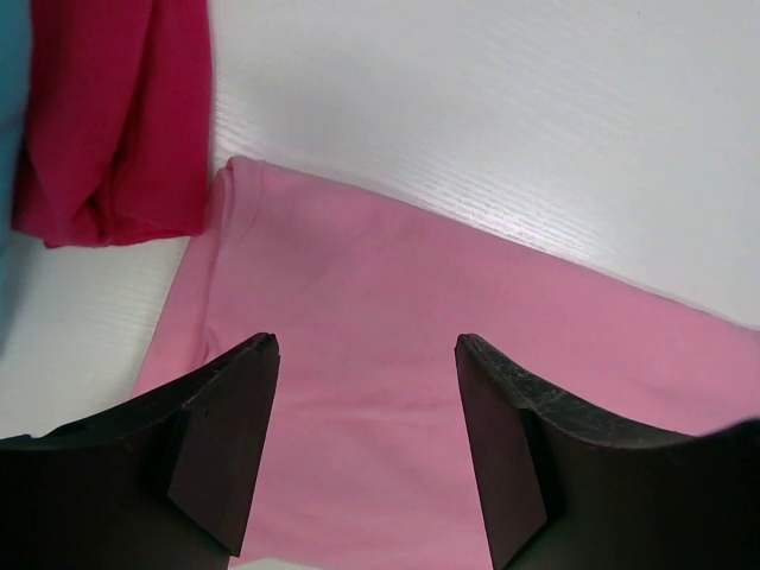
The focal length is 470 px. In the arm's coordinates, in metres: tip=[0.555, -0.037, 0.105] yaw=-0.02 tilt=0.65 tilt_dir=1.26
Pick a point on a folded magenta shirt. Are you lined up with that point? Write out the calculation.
Folded magenta shirt: pixel (118, 118)
Spot straight below the gripper: (335, 281)
Offset right in the image ≈ -0.078 m
Offset up in the image ≈ 0.071 m
Image right, in the arm's axes = (cos(yaw), sin(yaw)) = (cos(-0.02), sin(-0.02)) = (1.000, -0.020)
Image up, in the arm's axes = (-sin(yaw), cos(yaw)) = (0.020, 1.000)
Move = offset right × image right + offset up × image up = -0.078 × (1.000, -0.020) + 0.071 × (0.020, 1.000) = (-0.077, 0.073) m
Target = tip + move = (0.555, -0.037) + (-0.077, 0.073) = (0.478, 0.036) m
Length of the move = √((-0.077)² + 0.073²) = 0.106 m
Lined up (within 0.02 m)? 0.106 ≥ 0.02, so no
